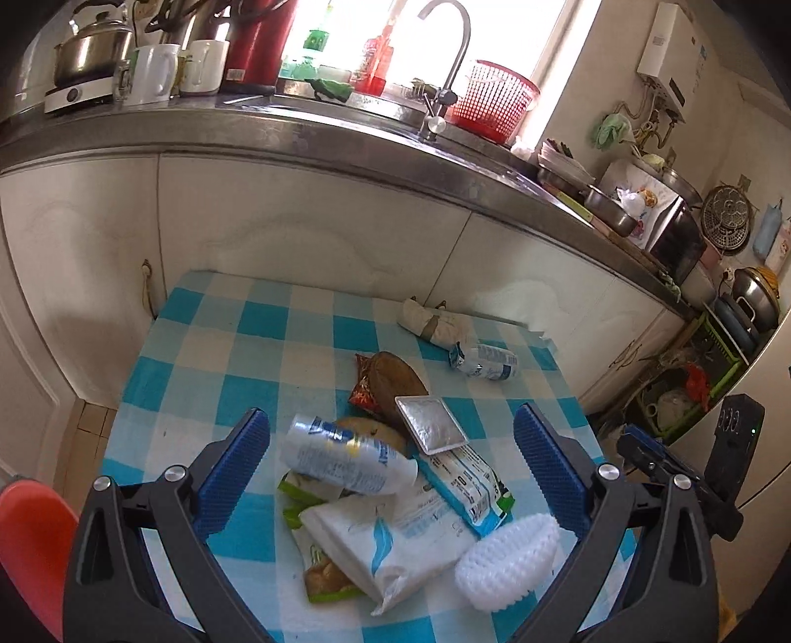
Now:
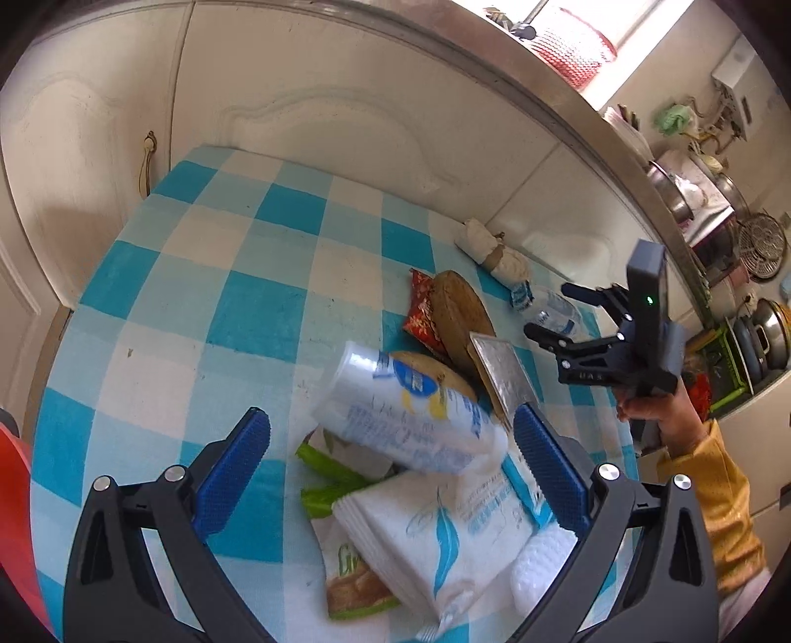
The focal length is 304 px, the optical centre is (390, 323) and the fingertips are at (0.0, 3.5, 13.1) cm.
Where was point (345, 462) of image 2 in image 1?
[309, 490]
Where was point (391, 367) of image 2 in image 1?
[320, 427]
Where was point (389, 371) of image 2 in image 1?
[319, 429]
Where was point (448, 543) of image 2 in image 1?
[383, 541]
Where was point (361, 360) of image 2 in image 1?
[302, 425]
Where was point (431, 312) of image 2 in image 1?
[369, 385]
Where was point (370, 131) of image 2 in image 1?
[313, 246]
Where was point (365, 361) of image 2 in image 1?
[304, 425]
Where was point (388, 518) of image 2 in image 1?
[336, 522]
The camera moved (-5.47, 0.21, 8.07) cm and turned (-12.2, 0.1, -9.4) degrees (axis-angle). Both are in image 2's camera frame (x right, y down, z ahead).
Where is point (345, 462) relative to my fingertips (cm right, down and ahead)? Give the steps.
In image 1: (309, 490)
Lens distortion: too large to triangulate
Depth ~ 13.7 cm
Right of the camera ~ -2.2 cm
Down from the camera ~ 6.8 cm
From the fingertips = (right, down, depth) - fingertips = (-2.2, 6.8, 13.7) - (0.0, 3.5, 13.1) = (-2.2, 3.3, 0.6) cm
Would closing now pinch that exact spot? no
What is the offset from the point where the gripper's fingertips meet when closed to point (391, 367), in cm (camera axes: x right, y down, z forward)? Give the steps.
In image 1: (320, 427)
Lens distortion: small
With the camera's turn undone = (320, 427) rotated by (12.2, -0.1, 9.4) degrees = (312, 347)
Shift in x = 312 - 391 = -79 px
Pixels from centre = 312 - 390 = -78 px
Depth = (focal length * move right - pixels from centre * move ahead) / shift = (304 * (-5.47) - (-78) * 8.07) / (-79) = (-1662.88 - (-629.46)) / (-79) = -1033.42 / (-79) = 13.1 cm
Right of the camera = (x - centre x) * depth / focal length = (391 - 390) * 13.1 / 304 = 0.0 cm
Down from the camera = (y - centre y) * depth / focal length = (367 - 323) * 13.1 / 304 = 1.9 cm
From the fingertips = (right, down, depth) - fingertips = (0.0, 1.9, 13.1) - (0.0, 3.5, 13.1) = (0.0, -1.6, 0.0) cm
Would closing now pinch that exact spot? maybe
